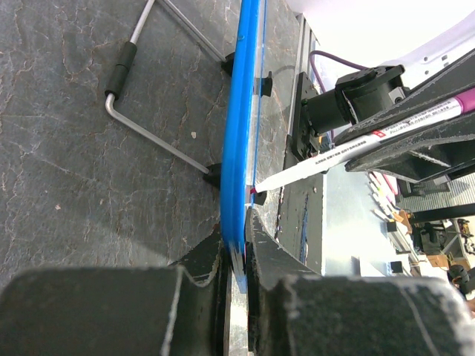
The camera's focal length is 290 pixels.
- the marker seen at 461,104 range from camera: 15.8 cm
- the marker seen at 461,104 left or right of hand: right
